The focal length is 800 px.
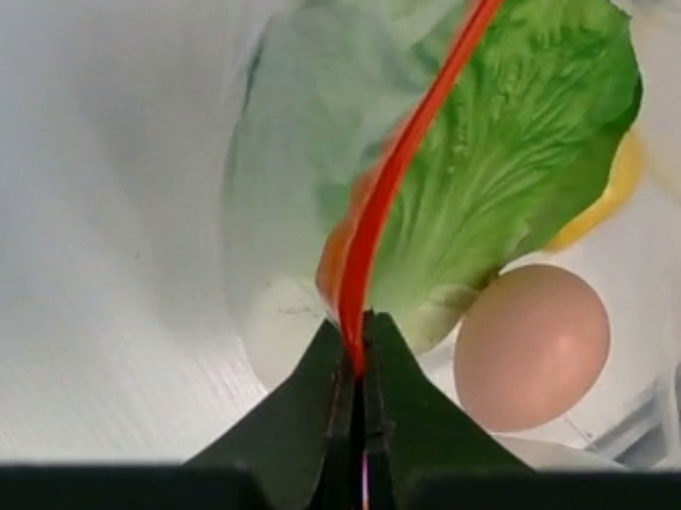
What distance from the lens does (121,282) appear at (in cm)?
39.1

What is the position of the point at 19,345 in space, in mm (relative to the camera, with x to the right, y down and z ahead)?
(-150, 42, 378)

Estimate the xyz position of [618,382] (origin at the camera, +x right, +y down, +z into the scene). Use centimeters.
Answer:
(16.8, 7.7, 47.3)

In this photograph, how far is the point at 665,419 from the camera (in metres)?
0.484

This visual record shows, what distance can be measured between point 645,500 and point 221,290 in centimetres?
37.8

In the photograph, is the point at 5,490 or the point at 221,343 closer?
the point at 5,490

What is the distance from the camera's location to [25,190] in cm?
37.8

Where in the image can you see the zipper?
[476,17]

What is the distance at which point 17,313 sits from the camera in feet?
1.238

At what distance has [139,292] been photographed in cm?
39.3

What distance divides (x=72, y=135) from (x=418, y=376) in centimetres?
31.6

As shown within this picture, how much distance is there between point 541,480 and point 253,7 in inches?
15.78

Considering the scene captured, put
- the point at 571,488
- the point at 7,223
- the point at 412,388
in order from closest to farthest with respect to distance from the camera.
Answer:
the point at 571,488 → the point at 412,388 → the point at 7,223

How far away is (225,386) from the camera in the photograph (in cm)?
40.6

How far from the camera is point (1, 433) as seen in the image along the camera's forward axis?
0.376m

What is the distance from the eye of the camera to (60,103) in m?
0.381

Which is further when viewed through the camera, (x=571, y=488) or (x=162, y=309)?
(x=162, y=309)

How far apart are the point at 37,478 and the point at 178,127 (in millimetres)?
376
